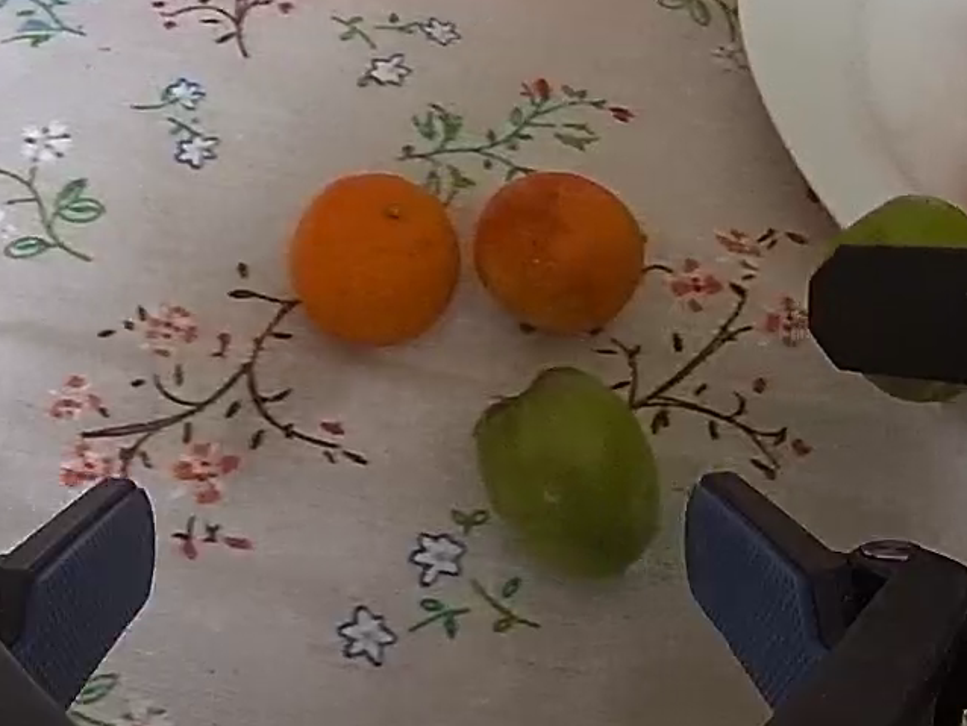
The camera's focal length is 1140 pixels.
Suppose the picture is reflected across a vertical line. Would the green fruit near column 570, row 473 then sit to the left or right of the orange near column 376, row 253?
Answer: Left
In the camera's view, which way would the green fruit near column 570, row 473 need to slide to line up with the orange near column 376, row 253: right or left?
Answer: Left
